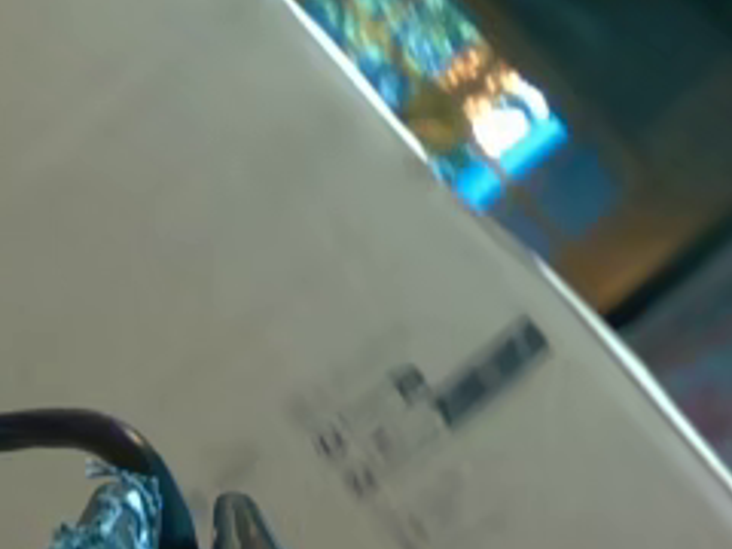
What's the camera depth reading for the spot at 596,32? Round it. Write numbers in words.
two hundred thirty-nine centimetres
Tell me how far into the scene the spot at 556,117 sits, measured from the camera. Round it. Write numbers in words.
two hundred forty-one centimetres
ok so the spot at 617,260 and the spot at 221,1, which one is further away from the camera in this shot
the spot at 617,260
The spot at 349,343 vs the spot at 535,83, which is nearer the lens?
the spot at 349,343
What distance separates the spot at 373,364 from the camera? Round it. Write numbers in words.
fifty-one centimetres
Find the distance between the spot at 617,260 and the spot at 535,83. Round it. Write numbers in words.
forty-five centimetres
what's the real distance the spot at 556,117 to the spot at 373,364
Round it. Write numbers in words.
two hundred centimetres
